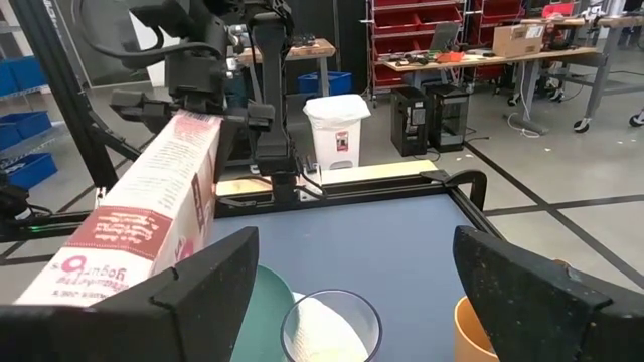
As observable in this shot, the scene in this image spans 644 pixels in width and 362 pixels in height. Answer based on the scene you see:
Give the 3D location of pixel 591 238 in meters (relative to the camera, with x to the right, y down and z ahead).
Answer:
(1.482, 0.319, 1.779)

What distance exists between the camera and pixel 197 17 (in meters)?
0.341

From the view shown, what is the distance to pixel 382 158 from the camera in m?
2.984

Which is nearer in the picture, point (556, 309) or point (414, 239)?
point (556, 309)

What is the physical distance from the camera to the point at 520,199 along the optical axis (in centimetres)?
219.7

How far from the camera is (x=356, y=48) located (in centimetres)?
432.1

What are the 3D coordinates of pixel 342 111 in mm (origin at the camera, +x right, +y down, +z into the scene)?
(142, -548, 2518)

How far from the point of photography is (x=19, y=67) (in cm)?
333.6

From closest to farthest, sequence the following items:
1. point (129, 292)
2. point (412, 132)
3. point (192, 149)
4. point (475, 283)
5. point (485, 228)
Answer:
point (129, 292) < point (475, 283) < point (192, 149) < point (485, 228) < point (412, 132)

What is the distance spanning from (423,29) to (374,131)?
1412 mm

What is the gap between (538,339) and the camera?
0.227 feet

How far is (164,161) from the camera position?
9.76 inches

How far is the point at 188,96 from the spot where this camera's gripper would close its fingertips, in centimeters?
28.4

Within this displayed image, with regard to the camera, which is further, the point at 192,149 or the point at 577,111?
the point at 577,111

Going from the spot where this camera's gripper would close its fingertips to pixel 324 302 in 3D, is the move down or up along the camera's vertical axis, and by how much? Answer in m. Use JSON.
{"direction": "down", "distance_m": 0.128}

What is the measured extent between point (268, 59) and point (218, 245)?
0.619 metres

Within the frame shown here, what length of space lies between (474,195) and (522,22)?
9.978 ft

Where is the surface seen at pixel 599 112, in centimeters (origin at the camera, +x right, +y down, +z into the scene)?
(297.8, -75.3, 347.0)

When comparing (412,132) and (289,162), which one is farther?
(412,132)

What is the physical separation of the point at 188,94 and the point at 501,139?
3.394m

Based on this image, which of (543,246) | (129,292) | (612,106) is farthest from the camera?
(612,106)

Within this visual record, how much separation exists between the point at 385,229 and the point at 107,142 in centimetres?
57.2

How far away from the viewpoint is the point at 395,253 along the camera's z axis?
56.5 centimetres

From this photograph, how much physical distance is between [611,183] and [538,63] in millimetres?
1601

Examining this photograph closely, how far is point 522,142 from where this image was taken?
304.8 cm

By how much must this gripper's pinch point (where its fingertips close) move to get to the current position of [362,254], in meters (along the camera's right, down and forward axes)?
(0.057, 0.111, 0.461)

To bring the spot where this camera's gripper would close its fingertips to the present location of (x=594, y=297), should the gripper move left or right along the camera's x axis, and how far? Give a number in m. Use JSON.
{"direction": "right", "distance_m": 0.040}
